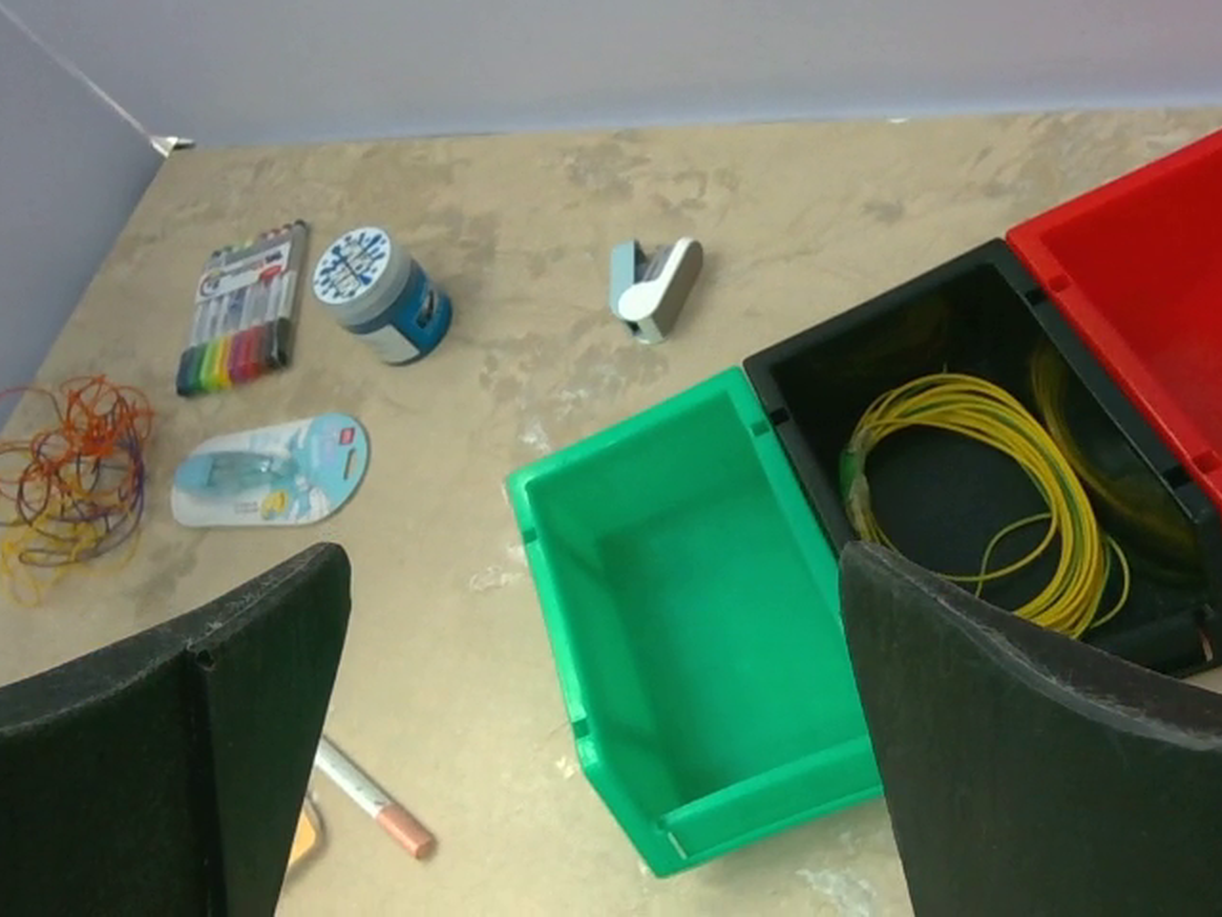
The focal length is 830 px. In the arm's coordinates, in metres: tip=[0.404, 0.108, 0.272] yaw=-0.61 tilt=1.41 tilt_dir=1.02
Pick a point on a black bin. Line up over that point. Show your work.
Black bin: pixel (965, 319)
Spot straight below the gripper: (808, 756)
Error right in the image: about 0.094 m
Error up in the image: about 0.182 m
Image right, in the arm's axes = (cos(yaw), sin(yaw)) = (cos(-0.61), sin(-0.61)) = (0.820, -0.573)
Image up, in the arm's axes = (-sin(yaw), cos(yaw)) = (0.573, 0.820)
Move = error right * image right + error up * image up = 0.094 * (0.820, -0.573) + 0.182 * (0.573, 0.820) = (0.181, 0.095) m
Target = tip + move = (0.404, 0.108) + (0.181, 0.095) = (0.585, 0.203) m
Distance to move = sqrt(0.181^2 + 0.095^2) = 0.204 m
Lined up to begin with (within 0.02 m)? 0.204 >= 0.02, so no
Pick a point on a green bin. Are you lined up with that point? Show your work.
Green bin: pixel (684, 572)
Spot straight below the gripper: (808, 756)
Error right in the image: about -0.057 m
Error up in the image: about 0.101 m
Image right, in the arm's axes = (cos(yaw), sin(yaw)) = (cos(-0.61), sin(-0.61)) = (0.820, -0.573)
Image up, in the arm's axes = (-sin(yaw), cos(yaw)) = (0.573, 0.820)
Move = error right * image right + error up * image up = -0.057 * (0.820, -0.573) + 0.101 * (0.573, 0.820) = (0.011, 0.115) m
Target = tip + move = (0.404, 0.108) + (0.011, 0.115) = (0.415, 0.223) m
Distance to move = sqrt(0.011^2 + 0.115^2) = 0.116 m
Lined up (within 0.02 m)? 0.116 >= 0.02, so no
